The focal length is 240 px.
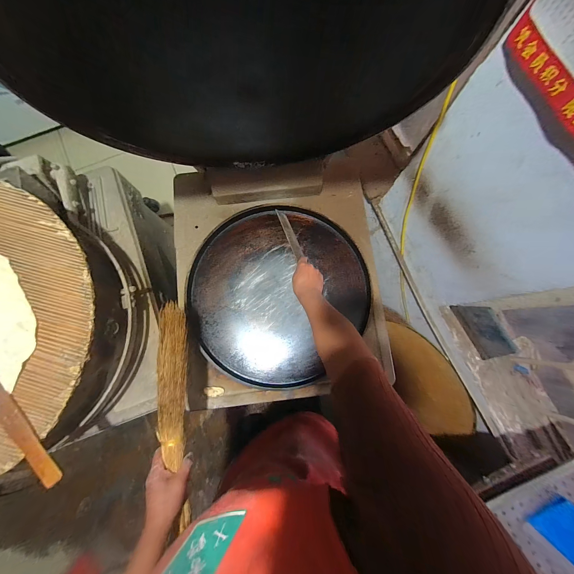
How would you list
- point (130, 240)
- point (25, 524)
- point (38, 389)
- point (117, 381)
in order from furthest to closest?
1. point (25, 524)
2. point (130, 240)
3. point (117, 381)
4. point (38, 389)

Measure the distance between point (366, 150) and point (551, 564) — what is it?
121.7cm

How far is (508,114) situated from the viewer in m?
0.41

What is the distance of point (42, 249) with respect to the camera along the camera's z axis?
52.2 cm

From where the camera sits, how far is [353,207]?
0.78m

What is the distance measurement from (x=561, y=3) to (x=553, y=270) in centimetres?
39.6

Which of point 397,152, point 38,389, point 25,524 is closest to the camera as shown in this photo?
point 38,389

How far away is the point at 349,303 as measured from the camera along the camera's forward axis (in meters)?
0.72

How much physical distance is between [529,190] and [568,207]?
6.9 cm

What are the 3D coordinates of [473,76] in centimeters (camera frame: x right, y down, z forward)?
(34.4, -38.8, 44.4)

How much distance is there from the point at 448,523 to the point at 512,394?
80.3 cm

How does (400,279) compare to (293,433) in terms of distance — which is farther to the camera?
(400,279)

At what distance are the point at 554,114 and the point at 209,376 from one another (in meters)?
0.88

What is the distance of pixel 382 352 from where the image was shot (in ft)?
2.36

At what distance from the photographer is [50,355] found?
0.49 meters

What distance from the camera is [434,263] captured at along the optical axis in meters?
0.76

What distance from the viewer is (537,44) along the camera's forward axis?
33.8cm

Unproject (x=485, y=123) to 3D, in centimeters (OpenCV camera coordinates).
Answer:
(37.4, -30.8, 45.5)

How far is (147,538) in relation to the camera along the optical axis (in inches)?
16.31

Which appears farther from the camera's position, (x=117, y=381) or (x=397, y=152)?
(x=397, y=152)

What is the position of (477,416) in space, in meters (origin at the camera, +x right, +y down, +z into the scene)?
(0.664, 0.452, 0.840)

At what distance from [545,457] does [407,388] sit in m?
0.43

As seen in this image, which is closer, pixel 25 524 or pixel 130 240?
pixel 130 240
